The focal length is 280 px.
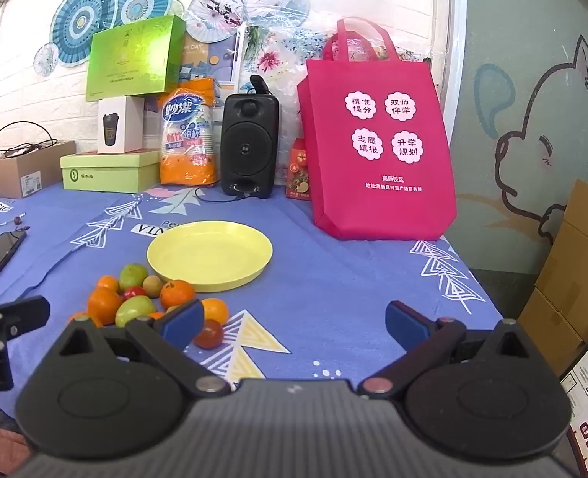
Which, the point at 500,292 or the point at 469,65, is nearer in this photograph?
the point at 469,65

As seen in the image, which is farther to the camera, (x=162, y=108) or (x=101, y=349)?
(x=162, y=108)

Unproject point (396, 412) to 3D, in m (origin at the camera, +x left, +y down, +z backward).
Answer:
(-0.021, 0.035, -0.047)

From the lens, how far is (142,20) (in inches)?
19.01

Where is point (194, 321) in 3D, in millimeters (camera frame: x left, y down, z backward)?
(41, 34, -110)

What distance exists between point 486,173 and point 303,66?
0.605m

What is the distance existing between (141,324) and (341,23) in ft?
2.433

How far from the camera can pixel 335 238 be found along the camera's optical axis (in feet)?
1.651

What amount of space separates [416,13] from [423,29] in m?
0.049

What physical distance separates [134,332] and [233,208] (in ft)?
1.699

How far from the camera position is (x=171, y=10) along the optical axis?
1.754 feet

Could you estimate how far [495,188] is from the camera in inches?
28.01

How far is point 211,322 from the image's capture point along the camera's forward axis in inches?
10.06

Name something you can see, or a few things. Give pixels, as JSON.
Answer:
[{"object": "small red tomato", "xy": [208, 333]}]

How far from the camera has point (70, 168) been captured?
1.877ft

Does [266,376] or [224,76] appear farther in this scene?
[224,76]

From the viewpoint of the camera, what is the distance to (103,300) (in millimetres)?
256

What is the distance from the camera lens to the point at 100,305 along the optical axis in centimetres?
25.2
